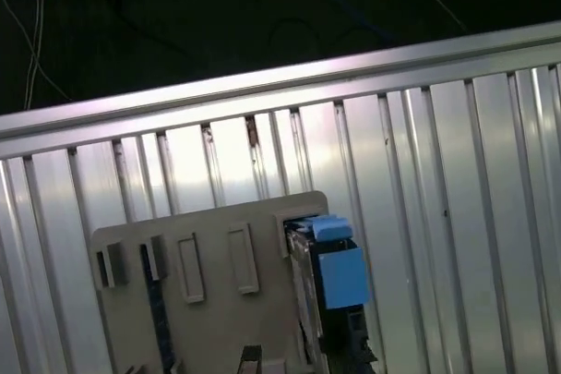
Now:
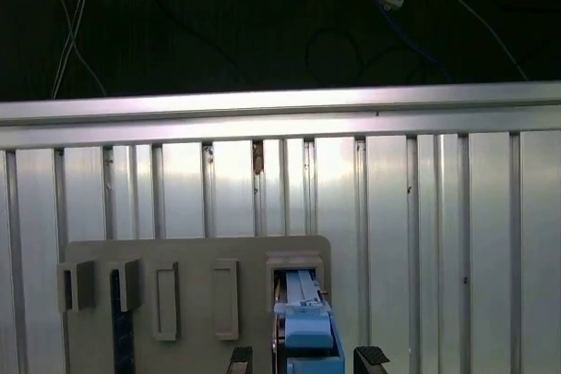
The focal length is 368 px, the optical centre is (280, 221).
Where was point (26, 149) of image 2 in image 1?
[41, 152]
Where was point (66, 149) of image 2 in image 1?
[79, 147]
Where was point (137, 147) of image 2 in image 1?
[143, 136]
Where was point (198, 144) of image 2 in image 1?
[197, 127]
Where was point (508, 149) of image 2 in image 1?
[465, 95]
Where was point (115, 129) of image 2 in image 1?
[120, 124]
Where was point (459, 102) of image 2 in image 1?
[417, 60]
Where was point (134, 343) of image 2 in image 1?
[166, 310]
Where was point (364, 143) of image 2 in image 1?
[341, 106]
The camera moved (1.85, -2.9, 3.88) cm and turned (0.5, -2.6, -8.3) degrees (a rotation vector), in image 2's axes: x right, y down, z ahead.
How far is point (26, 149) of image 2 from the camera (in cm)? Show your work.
In image 1: (41, 152)
Lens distortion: small
Without the rotation = (41, 152) rotated by (-0.5, 2.6, 8.3) degrees = (76, 126)
Disparity in x = 76 - 26 = 50 px
Pixels from centre = 76 - 280 = -204 px
Depth = (focal length * move right - pixels from centre * move ahead) / disparity = (368 * 1.85 - (-204) * 3.88) / 50 = (680.8 - (-791.52)) / 50 = 1472.32 / 50 = 29.4 cm
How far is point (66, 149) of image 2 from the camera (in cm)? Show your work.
In image 1: (79, 147)
Lens distortion: small
Without the rotation = (79, 147) rotated by (-0.5, 2.6, 8.3) degrees = (113, 126)
Disparity in x = 113 - 66 = 47 px
Pixels from centre = 113 - 280 = -167 px
Depth = (focal length * move right - pixels from centre * move ahead) / disparity = (368 * 1.85 - (-167) * 3.88) / 47 = (680.8 - (-647.96)) / 47 = 1328.76 / 47 = 28.3 cm
